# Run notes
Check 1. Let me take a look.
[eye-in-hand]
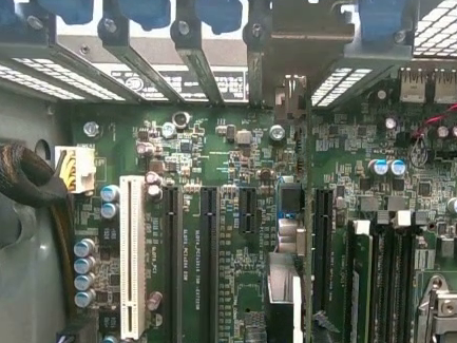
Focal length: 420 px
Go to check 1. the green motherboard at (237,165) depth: 22.9cm
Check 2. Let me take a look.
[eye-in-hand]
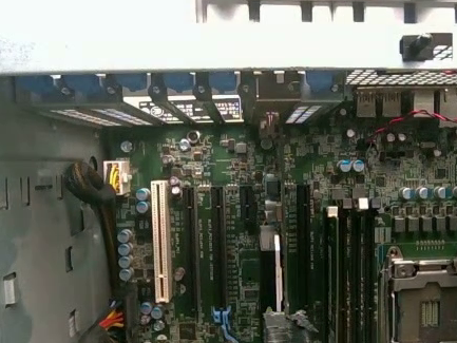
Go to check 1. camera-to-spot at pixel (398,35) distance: 11.6cm
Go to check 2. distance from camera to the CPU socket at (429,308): 29.3cm
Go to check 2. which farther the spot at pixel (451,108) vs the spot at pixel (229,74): the spot at pixel (451,108)
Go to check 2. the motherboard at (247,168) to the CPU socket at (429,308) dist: 17.2cm
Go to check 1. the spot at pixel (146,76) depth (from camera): 16.7cm
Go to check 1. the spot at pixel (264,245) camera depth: 22.8cm
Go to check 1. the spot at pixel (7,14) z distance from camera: 11.8cm
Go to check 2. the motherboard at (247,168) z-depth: 30.2cm
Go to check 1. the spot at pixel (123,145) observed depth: 23.2cm
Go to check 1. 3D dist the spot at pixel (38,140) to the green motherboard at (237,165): 10.0cm
